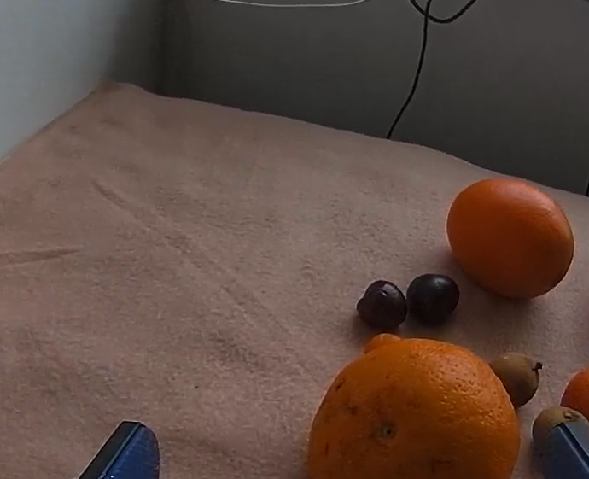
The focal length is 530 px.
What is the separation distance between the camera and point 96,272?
25.4 cm

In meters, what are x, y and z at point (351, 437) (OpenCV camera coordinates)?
(0.017, 0.063, 0.157)

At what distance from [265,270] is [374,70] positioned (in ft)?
1.055

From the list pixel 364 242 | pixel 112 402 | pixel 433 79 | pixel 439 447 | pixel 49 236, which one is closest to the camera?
pixel 439 447

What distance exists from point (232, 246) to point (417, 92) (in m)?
0.323

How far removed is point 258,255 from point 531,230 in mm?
146

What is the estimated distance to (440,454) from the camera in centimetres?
14.2

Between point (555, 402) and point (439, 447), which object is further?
point (555, 402)

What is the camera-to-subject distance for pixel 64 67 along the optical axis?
0.357 m

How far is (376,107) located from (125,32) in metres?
0.266

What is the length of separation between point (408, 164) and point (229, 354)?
221mm

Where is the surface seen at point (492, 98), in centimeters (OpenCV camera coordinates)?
(20.3, -15.1, 50.9)

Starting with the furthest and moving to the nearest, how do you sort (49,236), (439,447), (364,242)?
(364,242) → (49,236) → (439,447)

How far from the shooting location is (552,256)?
254 mm

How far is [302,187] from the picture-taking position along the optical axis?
0.341m

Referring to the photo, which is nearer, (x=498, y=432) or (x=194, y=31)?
(x=498, y=432)

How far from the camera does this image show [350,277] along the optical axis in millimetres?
282

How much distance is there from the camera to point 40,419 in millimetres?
184

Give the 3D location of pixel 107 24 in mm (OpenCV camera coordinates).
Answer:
(-163, -186, 406)

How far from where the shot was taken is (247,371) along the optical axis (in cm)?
22.2

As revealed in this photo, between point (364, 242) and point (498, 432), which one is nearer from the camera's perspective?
point (498, 432)

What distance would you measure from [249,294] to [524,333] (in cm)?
14.9

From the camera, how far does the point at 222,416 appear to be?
200 millimetres
